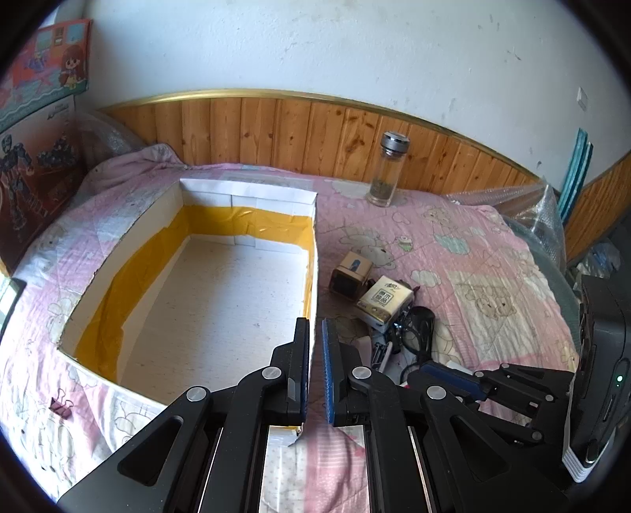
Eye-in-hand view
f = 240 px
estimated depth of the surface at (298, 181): 620 mm
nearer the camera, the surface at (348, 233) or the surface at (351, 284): The surface at (351, 284)
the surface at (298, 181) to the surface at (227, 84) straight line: 340 mm
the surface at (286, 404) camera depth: 68 mm
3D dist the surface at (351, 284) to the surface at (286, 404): 282 mm
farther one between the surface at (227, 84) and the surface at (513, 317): The surface at (227, 84)
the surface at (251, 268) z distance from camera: 379 mm
